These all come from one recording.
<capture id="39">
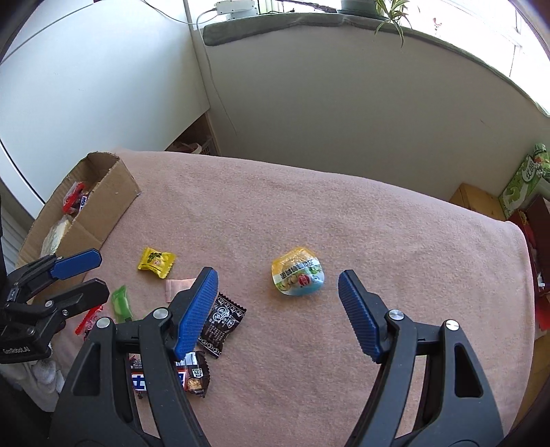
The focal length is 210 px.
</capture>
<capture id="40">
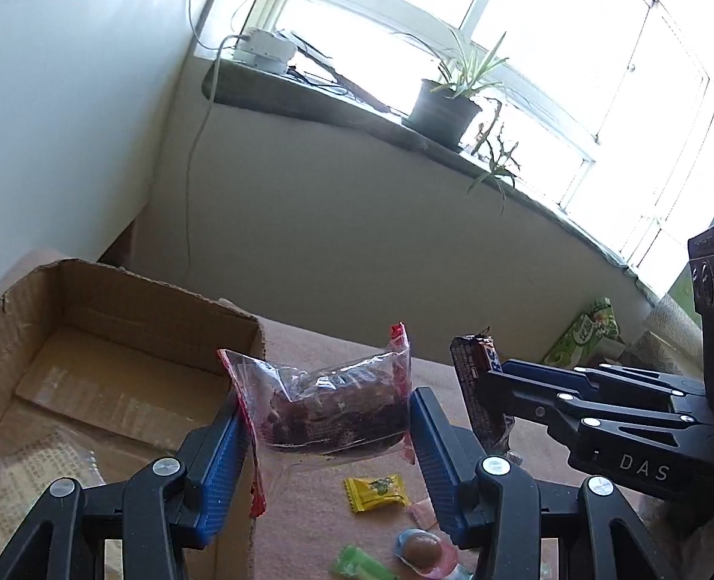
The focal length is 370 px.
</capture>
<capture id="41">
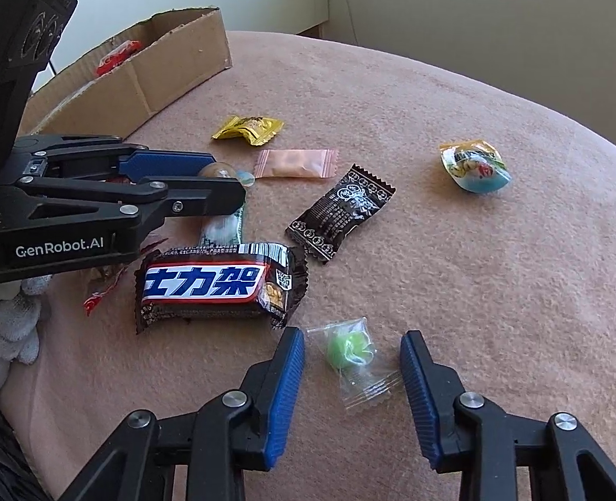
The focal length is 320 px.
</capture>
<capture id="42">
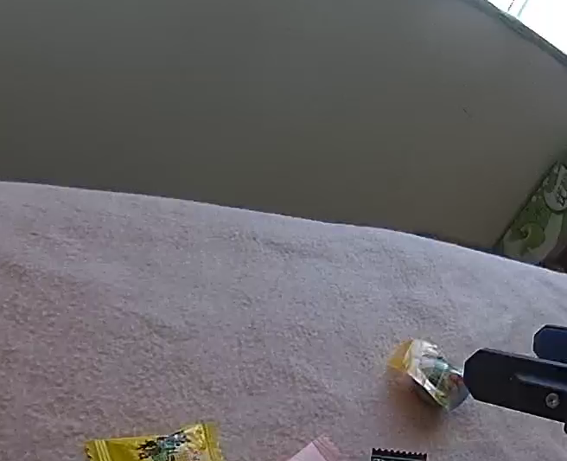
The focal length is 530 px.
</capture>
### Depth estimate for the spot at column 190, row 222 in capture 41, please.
171 mm

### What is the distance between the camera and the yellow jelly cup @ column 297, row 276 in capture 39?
159 mm

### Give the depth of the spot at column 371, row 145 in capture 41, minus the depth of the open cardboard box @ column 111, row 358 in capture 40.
-32 mm

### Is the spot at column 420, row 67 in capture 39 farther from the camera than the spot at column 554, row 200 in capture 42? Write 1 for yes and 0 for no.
0

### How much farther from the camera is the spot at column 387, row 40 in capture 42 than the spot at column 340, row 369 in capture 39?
586 mm

